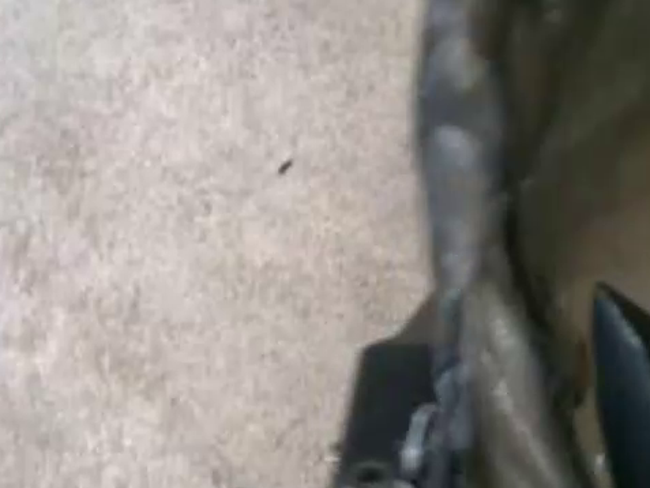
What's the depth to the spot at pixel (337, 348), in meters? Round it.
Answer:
0.38
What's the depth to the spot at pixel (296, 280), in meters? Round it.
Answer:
0.40
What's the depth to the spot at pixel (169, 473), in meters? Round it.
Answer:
0.37
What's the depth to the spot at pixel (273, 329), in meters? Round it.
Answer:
0.39
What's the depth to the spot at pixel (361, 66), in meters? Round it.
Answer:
0.46
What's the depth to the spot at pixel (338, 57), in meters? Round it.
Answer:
0.47
